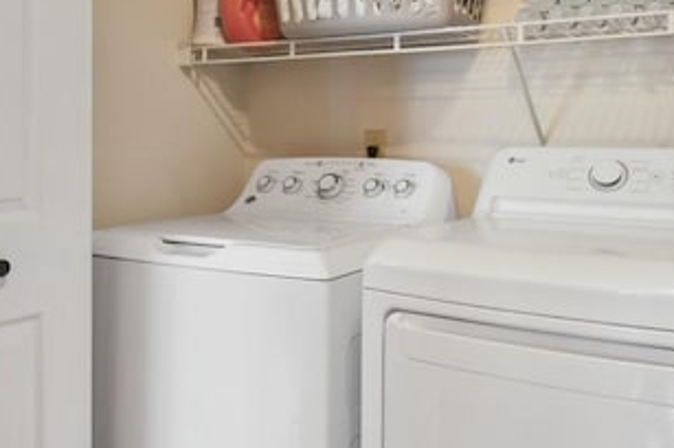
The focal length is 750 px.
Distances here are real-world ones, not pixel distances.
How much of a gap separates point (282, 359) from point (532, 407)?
0.50 m

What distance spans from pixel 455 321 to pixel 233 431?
1.85ft

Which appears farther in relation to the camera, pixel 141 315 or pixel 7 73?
pixel 141 315

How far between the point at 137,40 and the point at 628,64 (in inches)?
53.0

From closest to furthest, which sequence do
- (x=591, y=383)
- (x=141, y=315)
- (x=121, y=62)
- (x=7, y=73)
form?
(x=591, y=383), (x=7, y=73), (x=141, y=315), (x=121, y=62)

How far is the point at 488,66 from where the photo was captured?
2.08 m

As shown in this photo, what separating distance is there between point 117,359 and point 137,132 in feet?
2.21

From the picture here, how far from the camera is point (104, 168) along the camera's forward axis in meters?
2.06

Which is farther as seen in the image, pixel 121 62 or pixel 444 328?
pixel 121 62

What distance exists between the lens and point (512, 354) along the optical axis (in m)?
1.28

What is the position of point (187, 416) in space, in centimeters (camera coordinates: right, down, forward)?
(-32, 41, 168)

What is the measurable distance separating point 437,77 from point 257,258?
3.00 feet

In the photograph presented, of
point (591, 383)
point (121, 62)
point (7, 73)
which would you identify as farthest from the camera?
point (121, 62)

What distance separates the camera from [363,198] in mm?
1991

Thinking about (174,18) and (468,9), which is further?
(174,18)

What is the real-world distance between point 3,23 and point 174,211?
933mm

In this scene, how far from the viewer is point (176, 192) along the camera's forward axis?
229cm

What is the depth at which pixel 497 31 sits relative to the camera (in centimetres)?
183

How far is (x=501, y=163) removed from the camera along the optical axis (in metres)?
1.88

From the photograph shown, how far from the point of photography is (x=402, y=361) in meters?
1.41

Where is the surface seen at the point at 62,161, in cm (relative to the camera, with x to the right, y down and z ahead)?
(-57, -13, 157)

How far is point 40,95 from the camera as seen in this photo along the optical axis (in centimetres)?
151

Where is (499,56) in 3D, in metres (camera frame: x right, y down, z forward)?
(0.46, -0.47, 2.06)
